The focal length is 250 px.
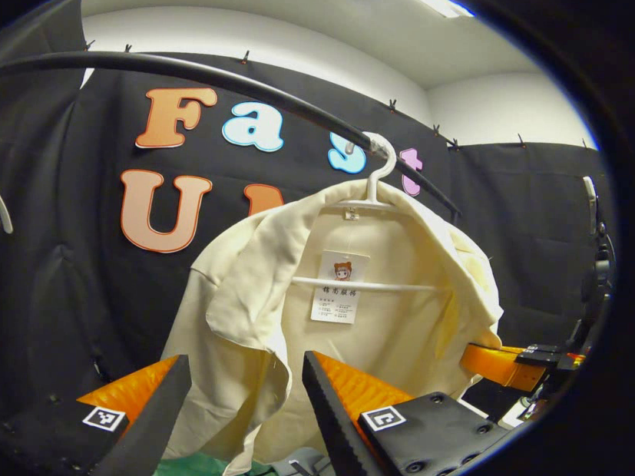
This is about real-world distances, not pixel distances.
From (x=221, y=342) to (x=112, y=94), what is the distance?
127.5cm

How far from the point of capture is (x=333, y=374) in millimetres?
115

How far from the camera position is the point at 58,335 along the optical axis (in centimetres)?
46.4

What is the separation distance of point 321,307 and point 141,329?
3.261 ft

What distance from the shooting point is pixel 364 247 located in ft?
0.953

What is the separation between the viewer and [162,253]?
2.641ft

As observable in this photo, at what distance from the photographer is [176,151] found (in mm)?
788

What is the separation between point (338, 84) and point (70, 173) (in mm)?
1405

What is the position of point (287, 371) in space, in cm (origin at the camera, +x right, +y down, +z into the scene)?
(-2.0, 14.5, 20.4)

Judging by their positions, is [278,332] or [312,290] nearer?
[278,332]

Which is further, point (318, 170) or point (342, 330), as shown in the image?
point (318, 170)

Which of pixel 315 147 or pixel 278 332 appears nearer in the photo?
pixel 278 332

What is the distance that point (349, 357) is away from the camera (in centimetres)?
28.4

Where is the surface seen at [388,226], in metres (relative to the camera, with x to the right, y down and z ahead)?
(0.084, -0.016, 0.282)

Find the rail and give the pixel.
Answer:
(186, 74)

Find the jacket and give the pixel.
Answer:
(371, 326)

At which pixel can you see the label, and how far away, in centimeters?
(338, 292), 29.1 centimeters

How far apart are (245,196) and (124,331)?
0.896m

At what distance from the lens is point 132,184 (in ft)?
2.394

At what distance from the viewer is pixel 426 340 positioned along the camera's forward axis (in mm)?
285
